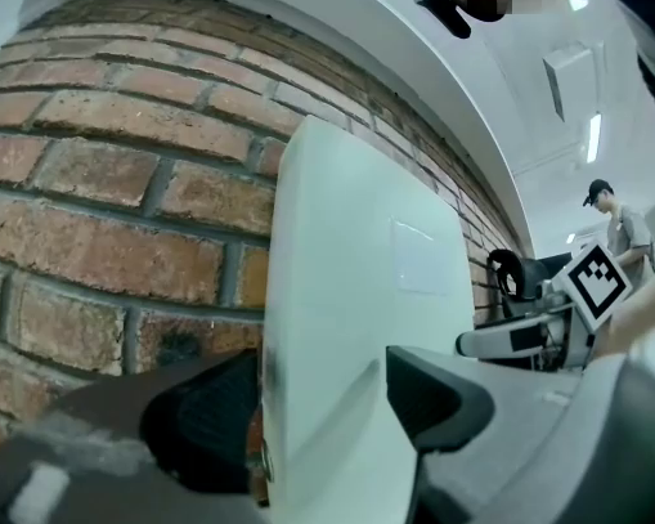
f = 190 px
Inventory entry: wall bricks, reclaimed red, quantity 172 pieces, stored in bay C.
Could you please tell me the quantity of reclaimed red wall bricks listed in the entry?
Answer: 172 pieces
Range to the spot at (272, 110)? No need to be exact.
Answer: about 18 cm
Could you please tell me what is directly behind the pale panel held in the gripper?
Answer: A brick wall
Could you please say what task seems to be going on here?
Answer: Gripping a pale, flat-sided object
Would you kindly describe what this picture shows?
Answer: A gripper with black fingertips holds a pale, flat-sided object in front of a brick wall, while a person in a dark cap stands in the background near a device bearing a black-and-white square marker.
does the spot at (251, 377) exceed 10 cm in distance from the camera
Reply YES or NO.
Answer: NO
